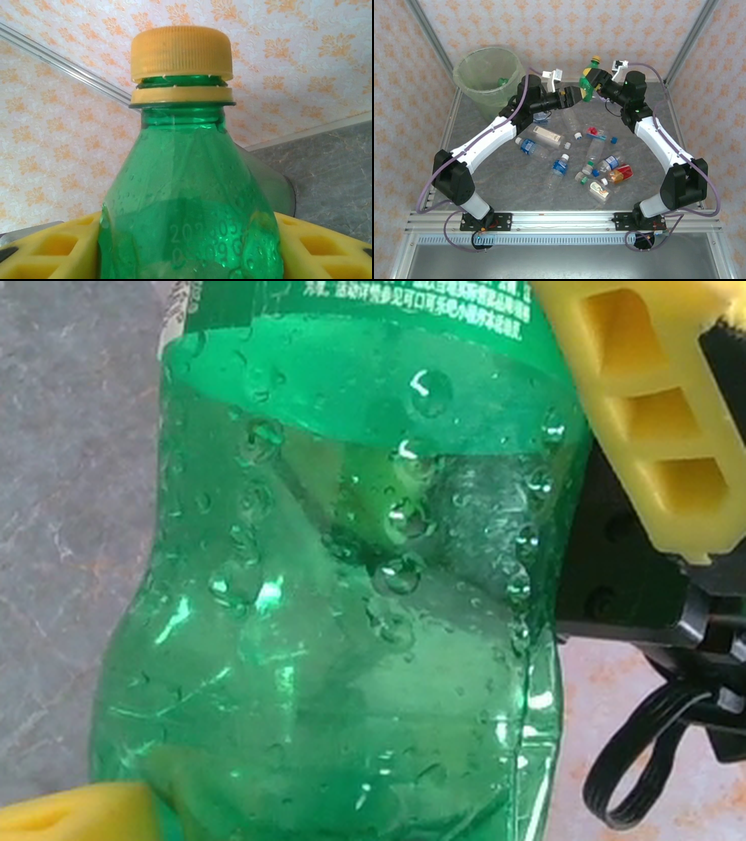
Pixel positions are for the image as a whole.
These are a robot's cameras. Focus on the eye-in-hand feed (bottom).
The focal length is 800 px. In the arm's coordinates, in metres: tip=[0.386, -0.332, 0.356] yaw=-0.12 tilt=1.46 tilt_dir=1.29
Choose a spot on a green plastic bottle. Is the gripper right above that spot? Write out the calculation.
Green plastic bottle: at (358, 637)
Spot straight below the gripper: (459, 811)
Offset right in the image ≈ -0.024 m
Offset up in the image ≈ 0.007 m
Image right, in the arm's axes = (cos(yaw), sin(yaw)) = (cos(-0.12), sin(-0.12)) = (0.993, -0.120)
Image up, in the arm's axes = (-sin(yaw), cos(yaw)) = (0.120, 0.993)
Move = offset right × image right + offset up × image up = -0.024 × (0.993, -0.120) + 0.007 × (0.120, 0.993) = (-0.023, 0.010) m
Target = tip + move = (0.386, -0.332) + (-0.023, 0.010) = (0.363, -0.322) m
Distance to move = √((-0.023)² + 0.010²) = 0.025 m
Lined up (within 0.02 m)? 0.025 ≥ 0.02, so no
